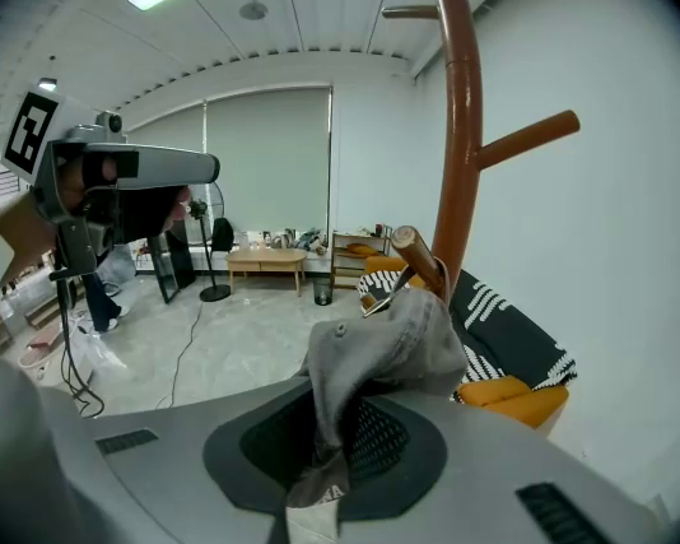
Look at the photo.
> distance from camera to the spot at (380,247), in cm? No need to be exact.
241cm
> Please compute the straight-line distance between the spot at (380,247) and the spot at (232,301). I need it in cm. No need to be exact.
187cm
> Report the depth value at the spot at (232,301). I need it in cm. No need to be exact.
196cm
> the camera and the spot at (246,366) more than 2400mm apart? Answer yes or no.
no
